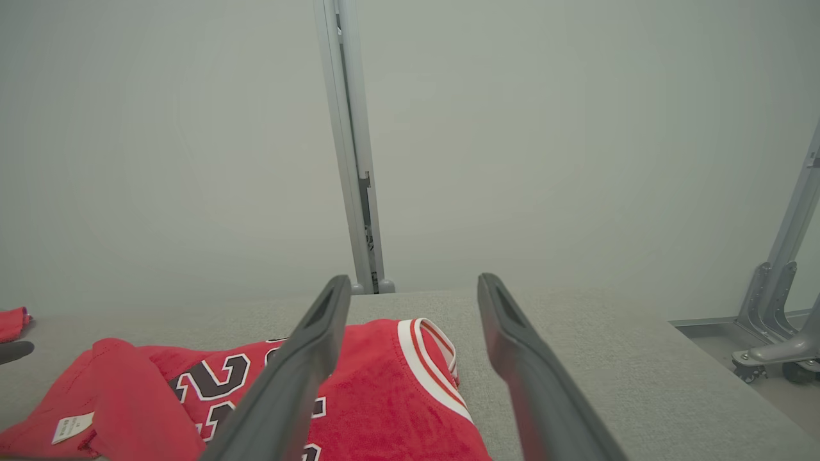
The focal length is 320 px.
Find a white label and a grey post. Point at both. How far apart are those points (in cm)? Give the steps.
White label: at (70, 428), depth ≈ 23.7 cm
Grey post: at (350, 159), depth ≈ 65.0 cm
Gap across the image ≈ 36.8 cm
Depth gap = 65.0 - 23.7 = 41.3 cm
Total distance = sqrt(gap across the image^2 + depth gap^2) = sqrt(36.8^2 + 41.3^2) = 55.3 cm
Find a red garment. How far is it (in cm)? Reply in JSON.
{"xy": [384, 397], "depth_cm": 21.4}
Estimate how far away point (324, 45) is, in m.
0.570
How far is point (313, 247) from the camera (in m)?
0.713
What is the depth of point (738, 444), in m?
0.211
